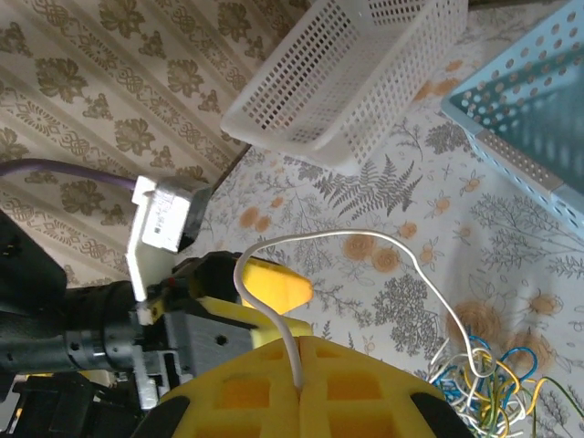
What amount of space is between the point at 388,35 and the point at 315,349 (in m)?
0.63

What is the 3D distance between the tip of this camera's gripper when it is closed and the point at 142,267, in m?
0.15

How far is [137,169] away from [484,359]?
24.21 inches

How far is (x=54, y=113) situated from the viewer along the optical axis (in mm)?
559

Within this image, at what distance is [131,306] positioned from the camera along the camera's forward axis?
0.22 m

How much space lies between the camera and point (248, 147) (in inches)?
28.47

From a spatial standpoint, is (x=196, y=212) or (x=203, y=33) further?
(x=203, y=33)

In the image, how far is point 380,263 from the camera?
376mm

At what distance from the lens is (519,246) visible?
30.2 centimetres

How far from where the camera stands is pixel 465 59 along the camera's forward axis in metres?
0.46

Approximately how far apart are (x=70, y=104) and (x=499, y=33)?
0.64m

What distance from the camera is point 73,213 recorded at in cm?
62.1

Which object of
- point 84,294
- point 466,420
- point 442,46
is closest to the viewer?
point 84,294

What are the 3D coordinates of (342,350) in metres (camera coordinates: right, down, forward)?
(0.011, 0.030, 0.080)

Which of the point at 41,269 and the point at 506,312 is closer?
the point at 41,269

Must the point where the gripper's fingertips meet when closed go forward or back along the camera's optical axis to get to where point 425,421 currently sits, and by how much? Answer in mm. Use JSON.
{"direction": "back", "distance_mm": 38}

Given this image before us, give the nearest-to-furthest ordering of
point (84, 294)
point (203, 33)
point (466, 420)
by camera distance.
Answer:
point (84, 294), point (466, 420), point (203, 33)

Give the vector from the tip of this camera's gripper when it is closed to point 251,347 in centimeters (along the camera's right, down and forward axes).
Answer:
(-2.2, 2.7, 8.1)

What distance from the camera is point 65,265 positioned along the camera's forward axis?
642 mm

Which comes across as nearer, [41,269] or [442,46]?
[41,269]

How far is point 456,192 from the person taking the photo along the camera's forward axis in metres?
0.37

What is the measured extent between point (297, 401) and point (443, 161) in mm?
387

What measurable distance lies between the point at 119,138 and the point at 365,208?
0.46 metres

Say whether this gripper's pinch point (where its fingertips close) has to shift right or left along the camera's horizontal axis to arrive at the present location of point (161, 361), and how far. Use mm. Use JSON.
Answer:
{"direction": "left", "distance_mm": 71}

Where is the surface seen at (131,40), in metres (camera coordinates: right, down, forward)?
(-0.269, -0.294, 0.583)

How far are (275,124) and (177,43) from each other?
0.751 ft

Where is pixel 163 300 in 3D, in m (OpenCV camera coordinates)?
(-0.077, 0.048, 0.208)
